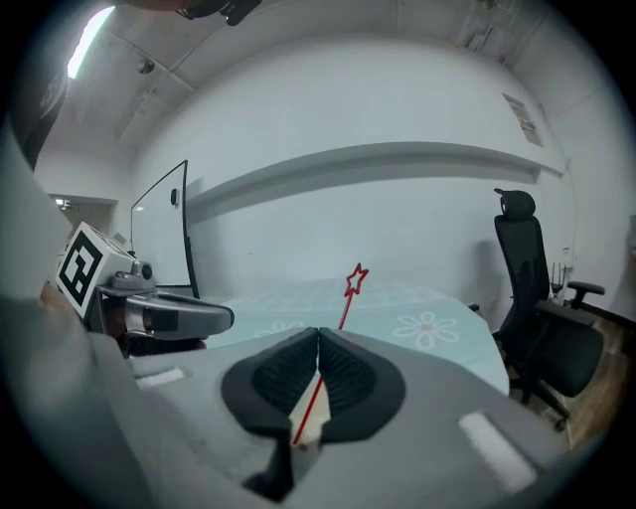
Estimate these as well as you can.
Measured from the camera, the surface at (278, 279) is 1.012 meters away.
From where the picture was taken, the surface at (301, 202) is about 0.939 meters away.
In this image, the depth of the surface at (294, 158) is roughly 0.769 meters.
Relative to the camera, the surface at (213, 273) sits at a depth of 1.126 meters.
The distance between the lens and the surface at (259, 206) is 0.993 meters.
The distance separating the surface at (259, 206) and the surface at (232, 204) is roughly 0.261 meters.
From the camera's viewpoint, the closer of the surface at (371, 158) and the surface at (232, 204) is the surface at (371, 158).
